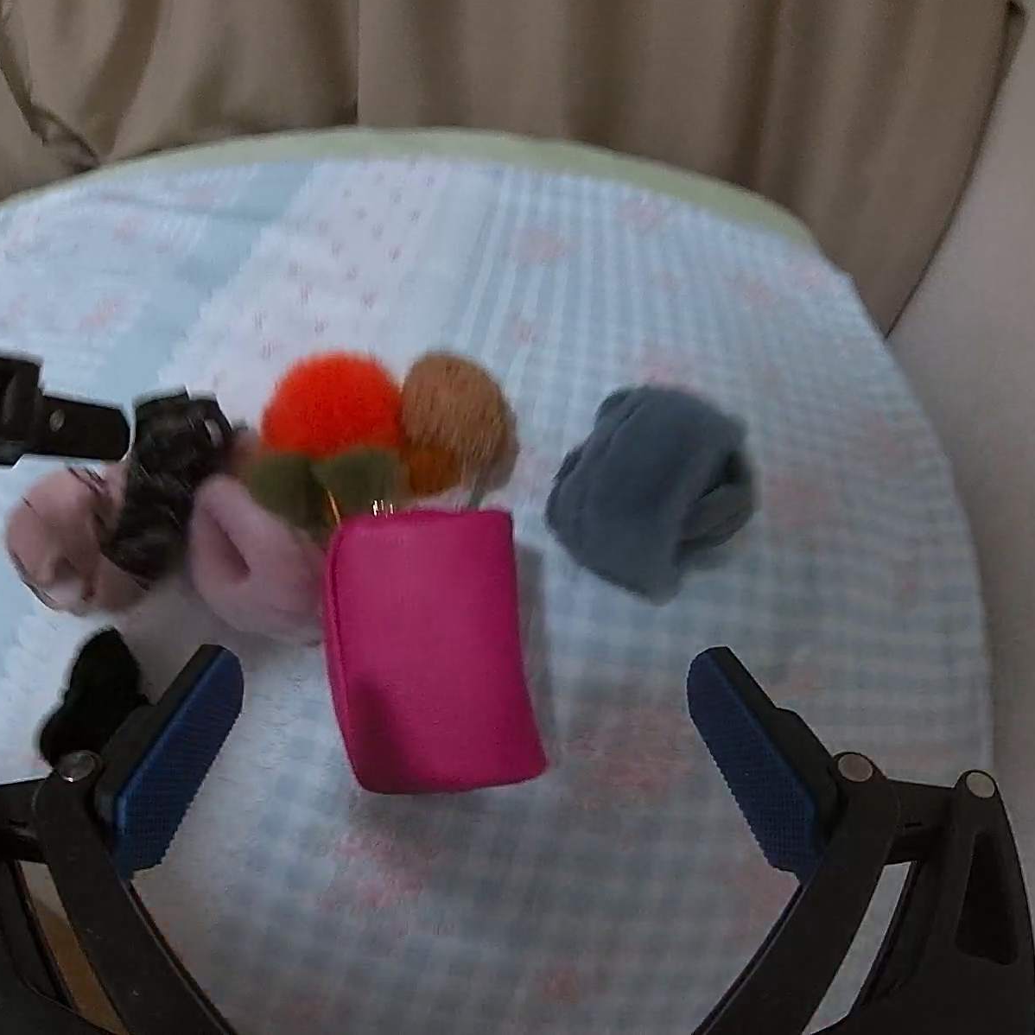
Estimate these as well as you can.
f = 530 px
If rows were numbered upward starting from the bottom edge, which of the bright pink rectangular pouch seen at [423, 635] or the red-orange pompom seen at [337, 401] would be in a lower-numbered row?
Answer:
The bright pink rectangular pouch.
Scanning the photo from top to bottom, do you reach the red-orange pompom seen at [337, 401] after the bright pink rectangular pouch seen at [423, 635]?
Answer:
No.
